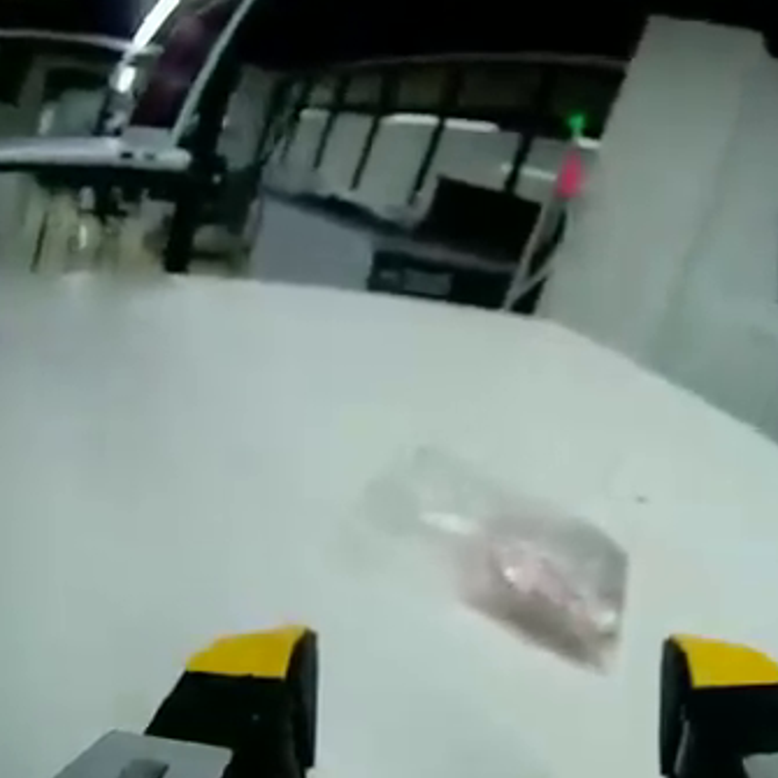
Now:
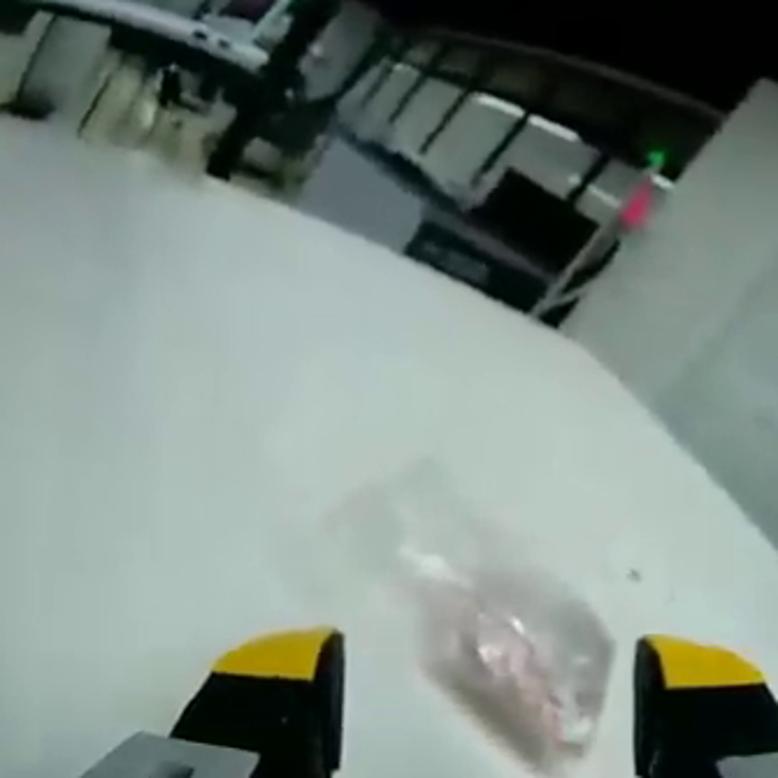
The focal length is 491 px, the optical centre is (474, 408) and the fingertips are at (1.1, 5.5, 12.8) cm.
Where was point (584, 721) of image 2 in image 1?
[608, 612]
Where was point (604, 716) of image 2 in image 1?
[627, 611]
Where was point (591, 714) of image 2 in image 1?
[614, 607]
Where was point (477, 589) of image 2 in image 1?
[494, 530]
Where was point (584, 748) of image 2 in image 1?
[614, 637]
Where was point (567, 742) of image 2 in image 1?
[599, 631]
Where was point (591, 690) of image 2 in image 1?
[610, 589]
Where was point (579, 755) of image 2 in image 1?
[612, 643]
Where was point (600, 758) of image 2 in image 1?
[633, 644]
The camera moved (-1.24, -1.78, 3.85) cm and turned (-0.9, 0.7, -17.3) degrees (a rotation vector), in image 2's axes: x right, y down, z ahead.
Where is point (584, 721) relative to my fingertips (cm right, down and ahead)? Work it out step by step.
Same point in image 1: (608, 612)
Lens distortion: too large to triangulate
Estimated depth ~ 15.0 cm
Right of the camera ~ 4.0 cm
Down from the camera ~ 11.5 cm
From the fingertips = (right, down, depth) - fingertips = (4.0, 11.5, 15.0) - (1.1, 5.5, 12.8) = (2.9, 6.0, 2.2) cm
Between the fingers? no
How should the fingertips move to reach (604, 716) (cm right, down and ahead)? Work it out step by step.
Same point in image 1: (627, 611)
Lens distortion: too large to triangulate
Estimated depth ~ 15.8 cm
Right of the camera ~ 5.1 cm
Down from the camera ~ 11.9 cm
From the fingertips = (right, down, depth) - fingertips = (5.1, 11.9, 15.8) - (1.1, 5.5, 12.8) = (4.0, 6.4, 3.0) cm
Between the fingers? no
